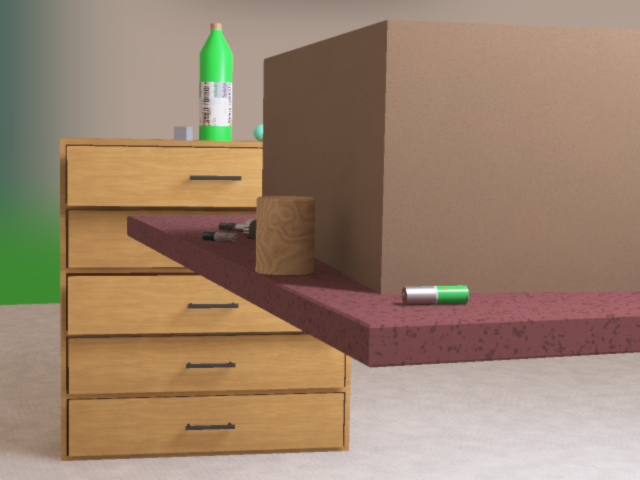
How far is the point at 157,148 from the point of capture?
2850 millimetres

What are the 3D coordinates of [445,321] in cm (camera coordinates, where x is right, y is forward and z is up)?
(8.8, 80.8, -5.7)

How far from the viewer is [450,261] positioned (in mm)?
943

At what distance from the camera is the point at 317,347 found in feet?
10.042

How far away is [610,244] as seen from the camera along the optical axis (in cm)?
97.2

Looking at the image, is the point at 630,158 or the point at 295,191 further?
the point at 295,191

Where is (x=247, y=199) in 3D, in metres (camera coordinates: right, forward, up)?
(-0.183, 2.905, 0.102)

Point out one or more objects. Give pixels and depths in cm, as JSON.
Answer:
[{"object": "battery", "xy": [434, 295], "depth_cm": 87.5}]

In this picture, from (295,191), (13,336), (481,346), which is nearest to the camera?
(481,346)

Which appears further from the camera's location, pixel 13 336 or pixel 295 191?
pixel 13 336

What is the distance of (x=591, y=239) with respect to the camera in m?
0.968

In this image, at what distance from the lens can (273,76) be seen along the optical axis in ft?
4.671

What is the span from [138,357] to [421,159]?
7.055 ft

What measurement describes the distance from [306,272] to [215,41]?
6.908 feet

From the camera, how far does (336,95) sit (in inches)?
42.79

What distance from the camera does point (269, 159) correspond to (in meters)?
1.454

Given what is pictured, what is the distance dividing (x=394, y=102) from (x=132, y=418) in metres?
2.215

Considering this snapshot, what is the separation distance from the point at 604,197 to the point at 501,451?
7.467 ft
